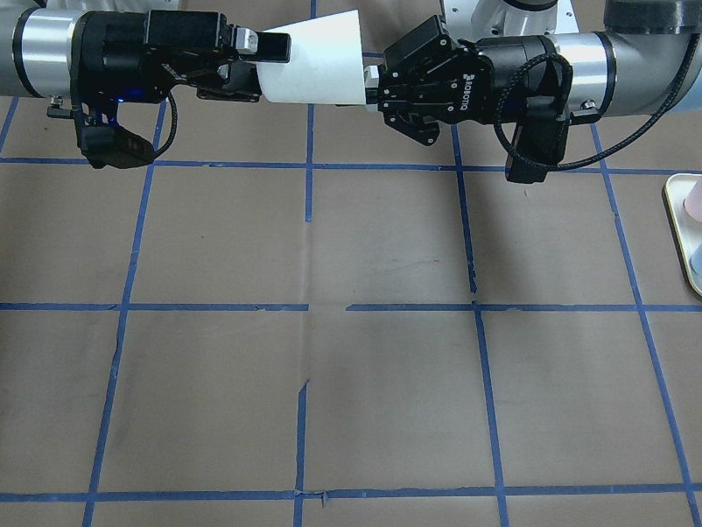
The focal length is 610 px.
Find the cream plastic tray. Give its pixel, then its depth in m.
(687, 231), 0.936 m
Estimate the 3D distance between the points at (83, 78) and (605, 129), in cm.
84.1
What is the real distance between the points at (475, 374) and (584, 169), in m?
0.395
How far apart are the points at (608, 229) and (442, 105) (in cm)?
52.4
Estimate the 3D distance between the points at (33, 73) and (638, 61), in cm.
50.1
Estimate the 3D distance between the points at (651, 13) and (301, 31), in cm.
28.5
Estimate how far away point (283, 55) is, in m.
0.472
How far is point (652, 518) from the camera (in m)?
0.737
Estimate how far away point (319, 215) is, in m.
0.925
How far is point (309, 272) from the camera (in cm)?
87.8
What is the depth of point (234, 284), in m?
0.864
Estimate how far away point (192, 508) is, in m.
0.720
